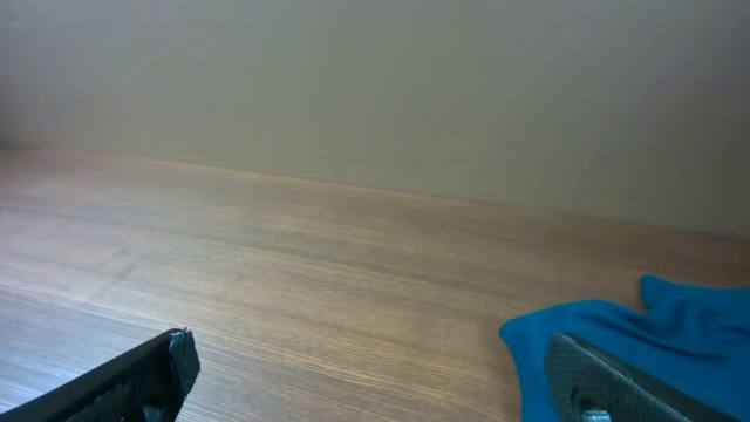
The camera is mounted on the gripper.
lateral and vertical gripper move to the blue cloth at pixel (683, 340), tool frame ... 285 mm right, then 181 mm down
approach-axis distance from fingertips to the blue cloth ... 194 mm
